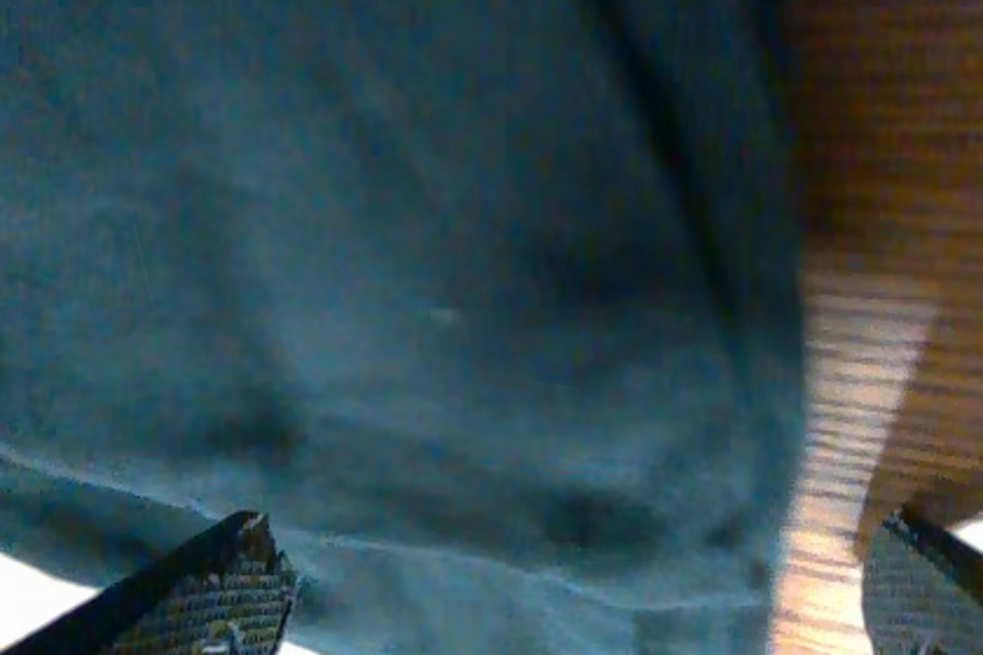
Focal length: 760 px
(1) how far left or right do the fingers have to go to be in line with the black fabric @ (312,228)
Answer in millimetres. Format: JSON Positive means left.
Solution: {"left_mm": 35}
(2) you need to point at the black fabric - up or down in your camera picture? Format: JSON
Solution: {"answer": "up"}
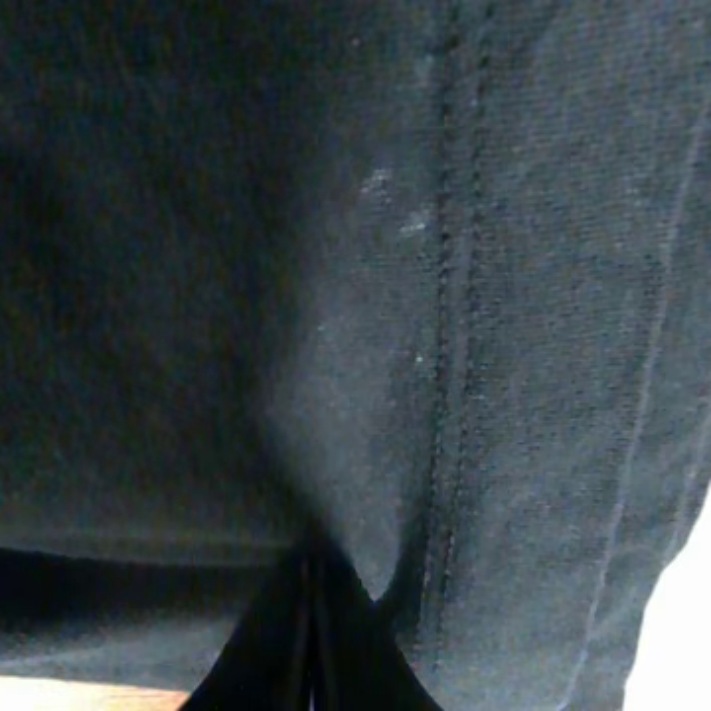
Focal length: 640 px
(3) how far left or right do the fingers have to go to be in line with the black fabric @ (184,283)
Answer in millimetres. Format: JSON Positive means left.
Solution: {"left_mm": 15}
(4) you need to point at the black fabric @ (184,283) - up or down in your camera picture? Format: JSON
Solution: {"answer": "up"}
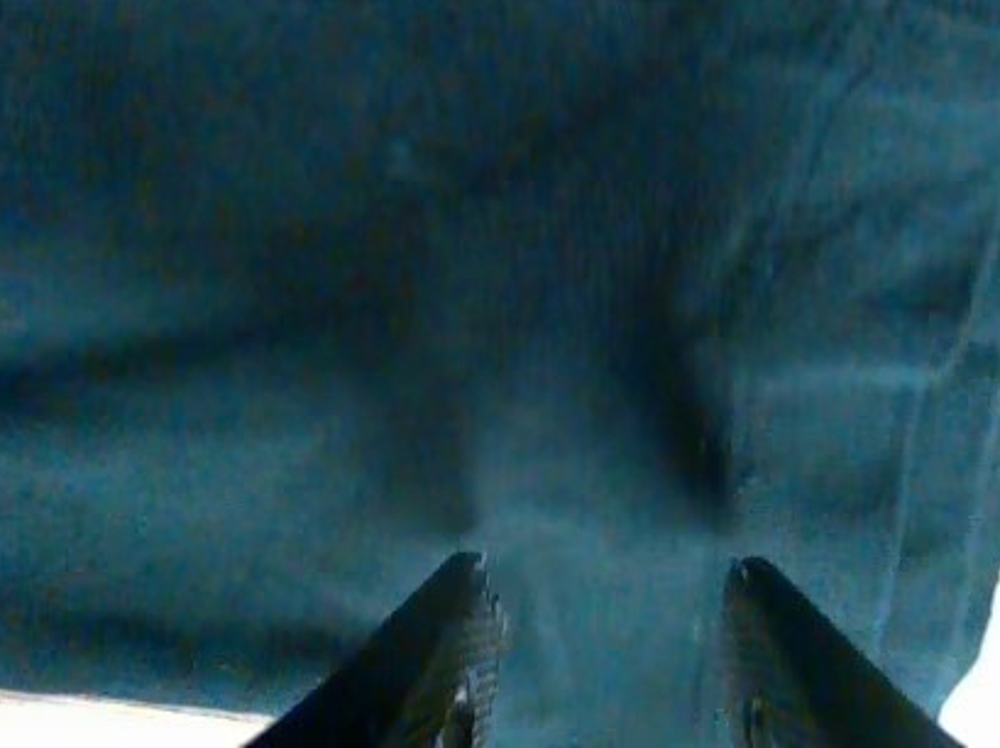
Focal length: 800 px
(5) how far left or right do the fingers have to go to be in line with the cloth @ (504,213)
Answer in millimetres. Format: JSON Count left as positive.
Solution: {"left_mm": 13}
(6) you need to point at the cloth - up or down in your camera picture? Format: JSON
Solution: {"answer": "up"}
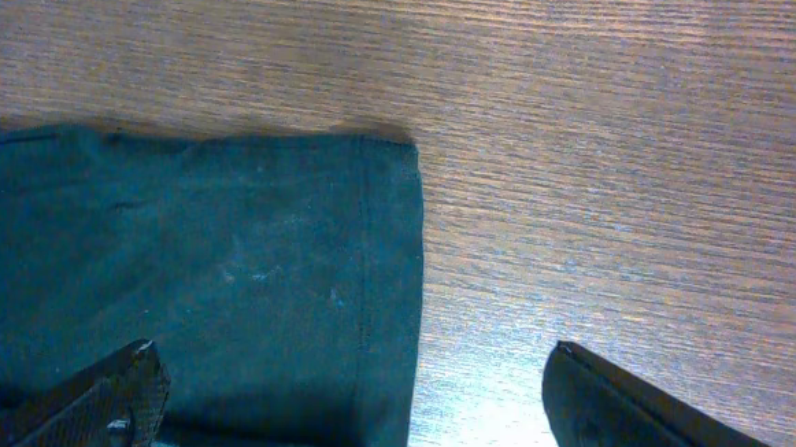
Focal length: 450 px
(7) how far left or right do the fingers have to go to be in line with the black fabric @ (228,247)
Answer in millimetres. Format: JSON Use signs: + is left.
Solution: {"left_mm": 52}
